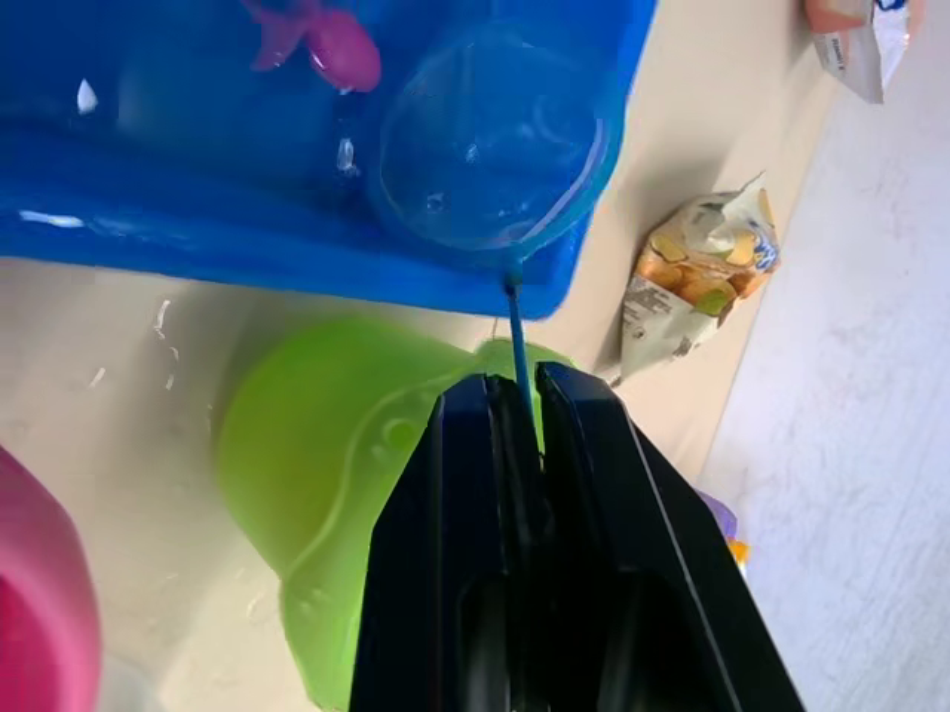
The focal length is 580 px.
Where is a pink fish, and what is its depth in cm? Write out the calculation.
Position in the image: (345, 55)
Edge pixels: (261, 29), (379, 56)
Apparent size = √((379 - 261)² + (56 - 29)²) = 121 px
True size ≈ 3.2 cm
Distance from the camera = focal length × true size / apparent size = 580 × 3.2 / 121 = 15.3 cm
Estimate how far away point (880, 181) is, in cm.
59.3
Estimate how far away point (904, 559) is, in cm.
61.7
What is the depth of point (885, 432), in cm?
62.3
